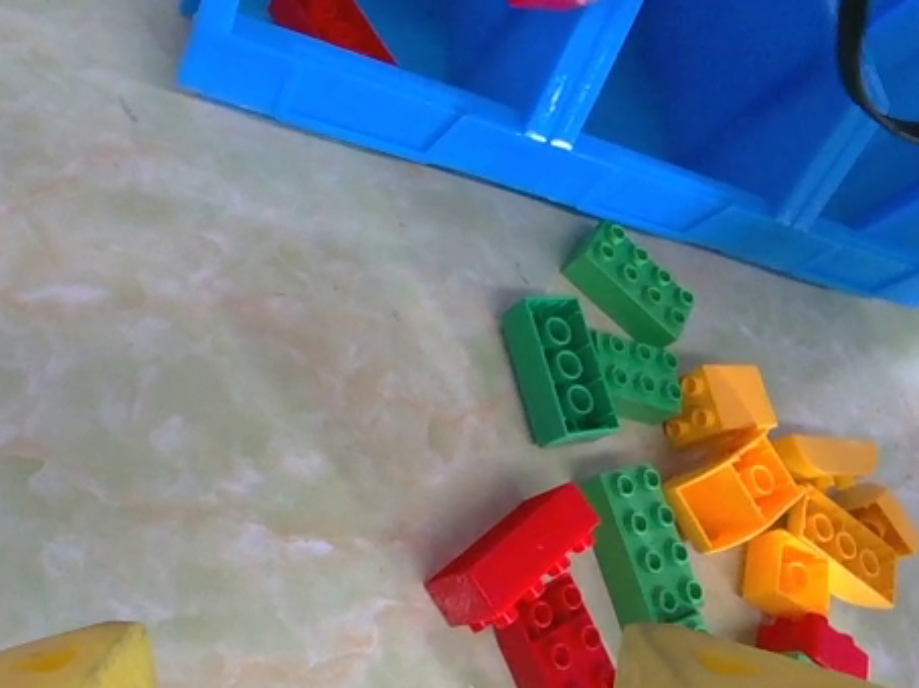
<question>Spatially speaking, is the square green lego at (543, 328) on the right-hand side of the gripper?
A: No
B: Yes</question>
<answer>B: Yes</answer>
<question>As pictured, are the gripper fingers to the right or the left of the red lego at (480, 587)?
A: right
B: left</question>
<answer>B: left</answer>
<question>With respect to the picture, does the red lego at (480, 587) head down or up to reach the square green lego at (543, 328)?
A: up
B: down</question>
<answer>A: up</answer>
